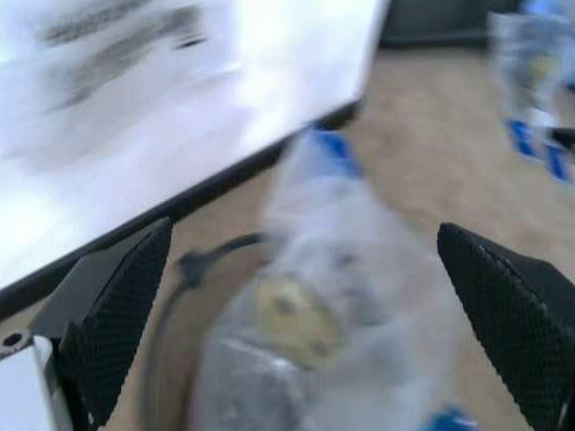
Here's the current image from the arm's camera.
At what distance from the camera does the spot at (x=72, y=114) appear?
Roughly 37.7 centimetres
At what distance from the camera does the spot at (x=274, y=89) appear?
Roughly 64.8 centimetres
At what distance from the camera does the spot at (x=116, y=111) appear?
Roughly 44.6 centimetres
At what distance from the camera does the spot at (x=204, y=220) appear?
Roughly 66.5 centimetres
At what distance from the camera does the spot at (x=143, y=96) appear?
Roughly 46.9 centimetres
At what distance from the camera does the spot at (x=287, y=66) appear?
Roughly 63.9 centimetres
